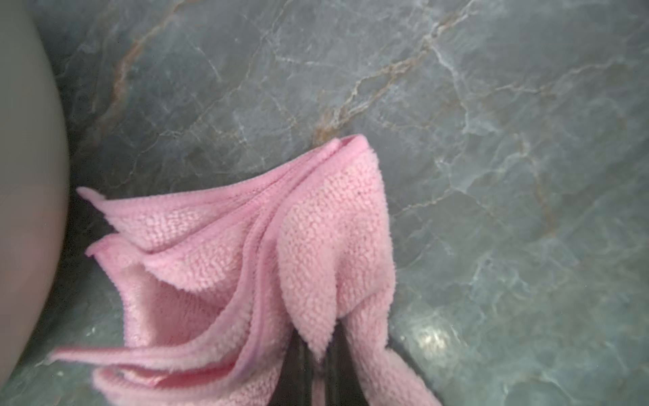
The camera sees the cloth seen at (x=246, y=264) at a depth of 9.4 cm.
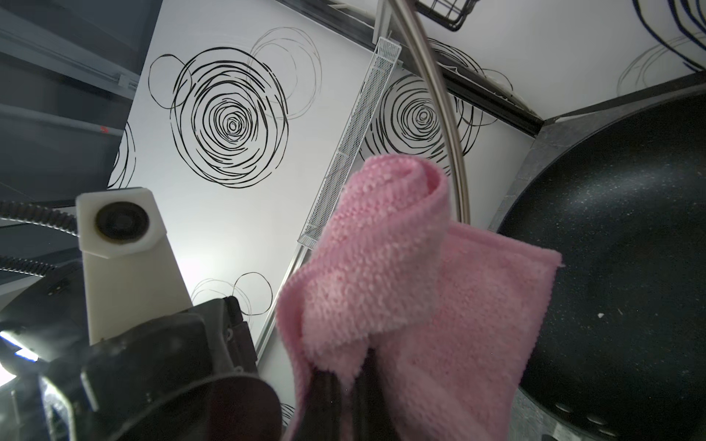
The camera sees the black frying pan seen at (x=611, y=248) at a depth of 30.5 cm.
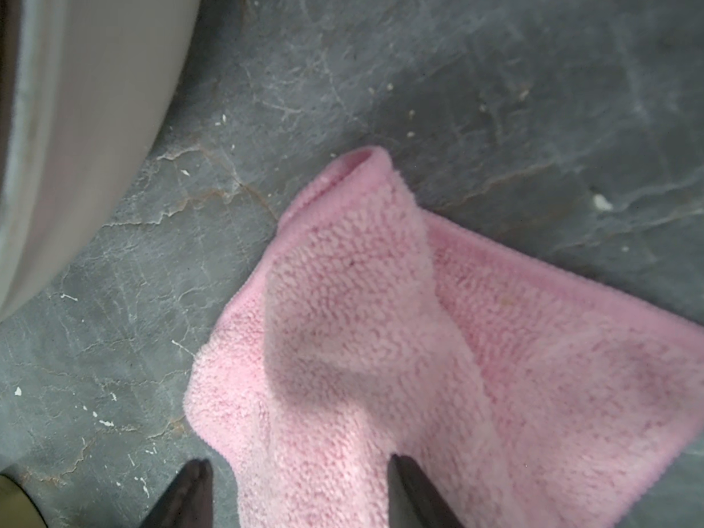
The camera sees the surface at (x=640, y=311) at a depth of 10.6 cm.
